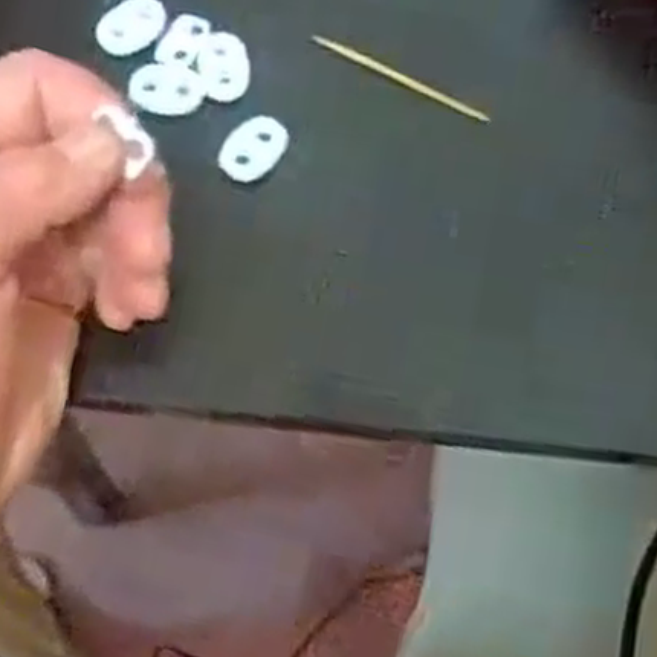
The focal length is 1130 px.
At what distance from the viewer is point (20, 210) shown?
251 millimetres

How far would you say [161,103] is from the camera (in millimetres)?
344

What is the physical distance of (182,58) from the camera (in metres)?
0.349

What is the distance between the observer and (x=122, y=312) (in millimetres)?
300

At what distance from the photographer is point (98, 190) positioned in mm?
264

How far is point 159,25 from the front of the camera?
35.3 cm

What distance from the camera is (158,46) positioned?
0.351 metres

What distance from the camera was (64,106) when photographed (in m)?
0.272

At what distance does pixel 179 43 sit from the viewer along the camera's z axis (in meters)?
0.351
